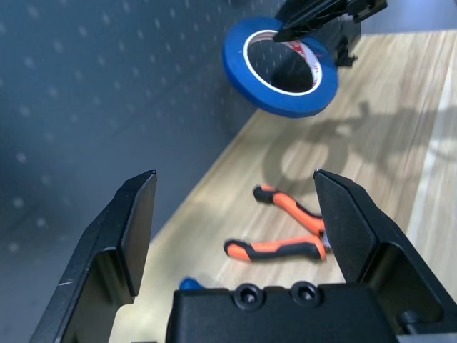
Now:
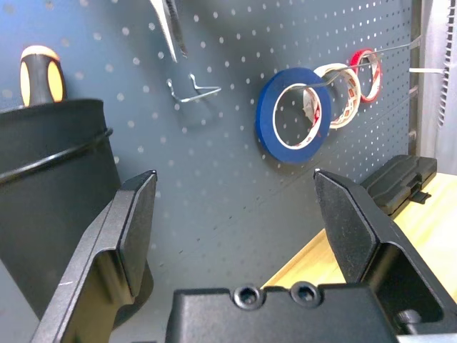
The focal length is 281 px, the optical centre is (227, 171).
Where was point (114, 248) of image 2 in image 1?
on the gripper
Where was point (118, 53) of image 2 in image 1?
out of view
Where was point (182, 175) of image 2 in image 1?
[25, 51]
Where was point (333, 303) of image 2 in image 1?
on the gripper
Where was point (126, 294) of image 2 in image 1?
on the gripper
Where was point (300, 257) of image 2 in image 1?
[232, 150]
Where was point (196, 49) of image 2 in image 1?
out of view
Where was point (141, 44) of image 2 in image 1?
out of view
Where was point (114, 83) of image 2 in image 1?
out of view
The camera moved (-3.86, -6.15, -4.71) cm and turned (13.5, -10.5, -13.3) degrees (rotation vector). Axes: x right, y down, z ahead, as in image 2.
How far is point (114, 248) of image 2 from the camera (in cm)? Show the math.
Same point in image 1: it moves with the camera, so can't triangulate
Depth by eye ≈ 7.8 cm
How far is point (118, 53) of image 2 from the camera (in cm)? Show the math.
Same point in image 1: out of view, so can't triangulate
Depth by eye ≈ 22.6 cm
